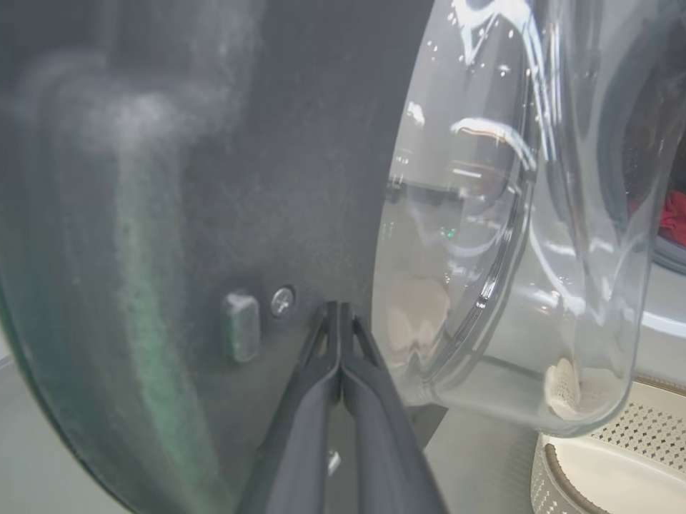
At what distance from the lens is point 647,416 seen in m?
0.484

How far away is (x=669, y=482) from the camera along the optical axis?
46.1 centimetres

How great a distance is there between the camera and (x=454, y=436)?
51.3 centimetres

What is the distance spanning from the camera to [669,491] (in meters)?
0.452

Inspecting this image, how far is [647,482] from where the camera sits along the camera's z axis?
0.471m

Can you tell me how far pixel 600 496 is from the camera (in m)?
0.455

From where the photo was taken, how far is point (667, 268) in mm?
423

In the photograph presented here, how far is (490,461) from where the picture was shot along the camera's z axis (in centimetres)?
48.7
